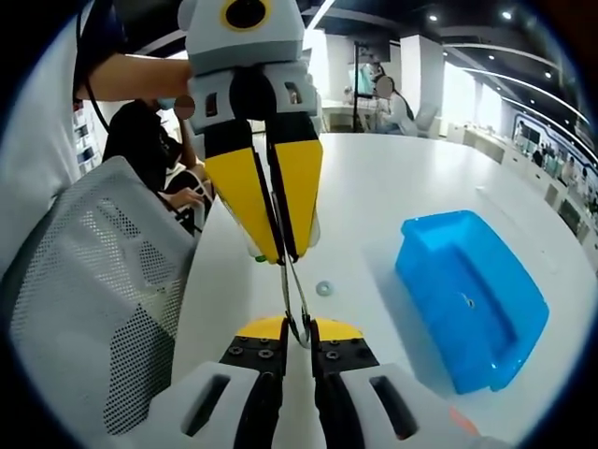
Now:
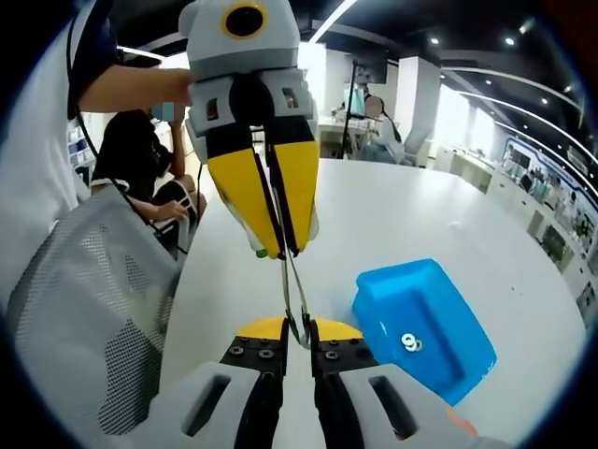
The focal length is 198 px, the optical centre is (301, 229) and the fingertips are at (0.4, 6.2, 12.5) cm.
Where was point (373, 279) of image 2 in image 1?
[419, 226]
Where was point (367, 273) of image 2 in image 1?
[412, 220]
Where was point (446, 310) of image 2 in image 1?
[492, 264]
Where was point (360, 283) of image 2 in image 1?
[406, 231]
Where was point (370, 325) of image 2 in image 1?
[419, 281]
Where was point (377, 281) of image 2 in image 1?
[423, 229]
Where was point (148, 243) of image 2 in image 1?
[159, 216]
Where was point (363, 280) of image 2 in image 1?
[410, 226]
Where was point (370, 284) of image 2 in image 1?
[417, 232]
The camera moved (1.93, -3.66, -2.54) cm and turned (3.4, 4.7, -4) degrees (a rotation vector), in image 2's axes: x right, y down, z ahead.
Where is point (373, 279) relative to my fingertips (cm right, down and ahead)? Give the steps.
Same point in image 1: (419, 226)
Lens distortion: noticeable, but triangulation still works here
With the camera's turn undone = (419, 226) rotated by (-3.4, -4.7, 4) degrees = (398, 245)
Disparity in y = 245 - 279 = -34 px
Pixels from centre = 245 - 229 = 16 px
Depth = (focal length × move down - pixels from centre × move ahead) / disparity = (198 × (-3.66) - 16 × (-2.54)) / (-34) = (-724.68 - (-40.64)) / (-34) = -684.04 / (-34) = 20.1 cm
Right of the camera ≈ 7.9 cm
Down from the camera ≈ 5.5 cm
Offset = (right, down, depth) - fingertips = (7.9, 5.5, 20.1) - (0.4, 6.2, 12.5) = (7.5, -0.7, 7.6) cm
Is that point where the fingertips would close? no
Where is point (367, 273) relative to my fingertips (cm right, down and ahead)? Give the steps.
Same point in image 1: (412, 220)
Lens distortion: too large to triangulate
Depth ≈ 19.4 cm
Right of the camera ≈ 6.9 cm
Down from the camera ≈ 4.6 cm
Offset = (right, down, depth) - fingertips = (6.9, 4.6, 19.4) - (0.4, 6.2, 12.5) = (6.5, -1.6, 6.9) cm
Is that point where the fingertips would close? no
